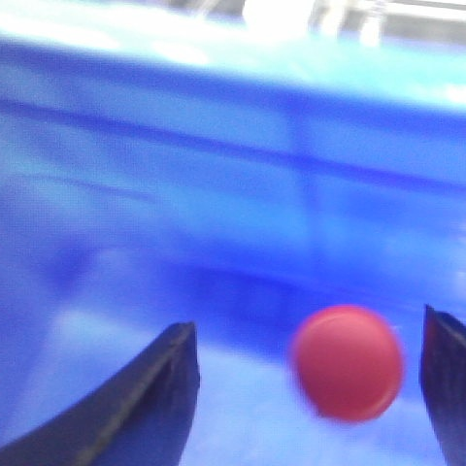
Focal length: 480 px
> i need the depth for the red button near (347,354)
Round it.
17 cm
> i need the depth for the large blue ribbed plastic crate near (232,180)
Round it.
17 cm
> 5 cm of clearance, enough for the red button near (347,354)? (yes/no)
yes
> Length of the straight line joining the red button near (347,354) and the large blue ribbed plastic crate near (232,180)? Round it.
8 cm
